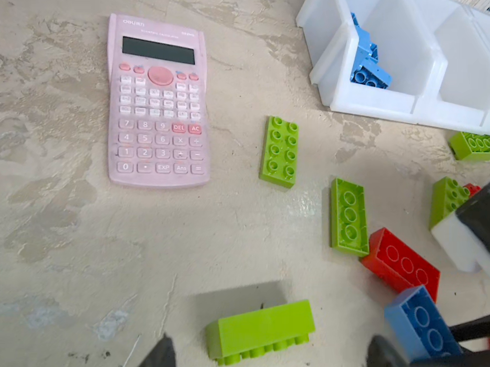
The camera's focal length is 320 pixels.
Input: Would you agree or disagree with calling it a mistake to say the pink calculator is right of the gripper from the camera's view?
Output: agree
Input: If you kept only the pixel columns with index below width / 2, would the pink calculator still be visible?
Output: yes
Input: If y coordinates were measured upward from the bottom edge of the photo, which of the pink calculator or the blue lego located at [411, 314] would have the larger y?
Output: the pink calculator
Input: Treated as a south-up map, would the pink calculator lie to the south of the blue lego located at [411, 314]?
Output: yes
